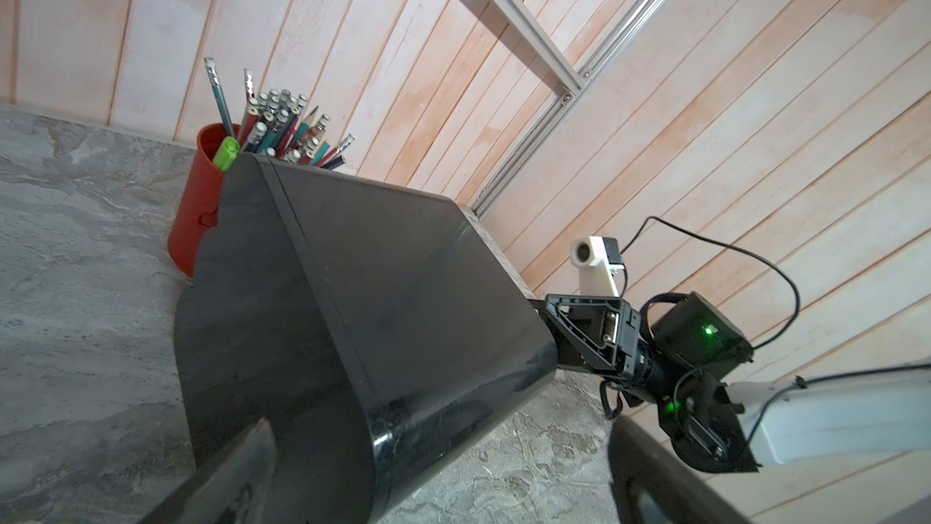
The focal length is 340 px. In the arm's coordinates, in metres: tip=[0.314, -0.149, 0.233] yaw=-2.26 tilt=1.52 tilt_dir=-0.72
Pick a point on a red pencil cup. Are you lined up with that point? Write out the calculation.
Red pencil cup: pixel (190, 222)
Spot straight below the gripper: below the image
Offset right in the image ≈ -0.153 m
Offset up in the image ≈ 0.207 m
Image right, in the arm's axes = (cos(yaw), sin(yaw)) = (cos(-2.26), sin(-2.26)) = (-0.636, -0.772)
Image up, in the arm's axes = (-sin(yaw), cos(yaw)) = (0.772, -0.636)
Move = offset right * image right + offset up * image up = -0.153 * (-0.636, -0.772) + 0.207 * (0.772, -0.636) = (0.257, -0.014) m
Goal = tip + move = (0.314, -0.149) + (0.257, -0.014) = (0.571, -0.163) m
Distance to move = sqrt(0.257^2 + (-0.014)^2) = 0.257 m
Lined up (within 0.02 m)? 0.257 >= 0.02, so no
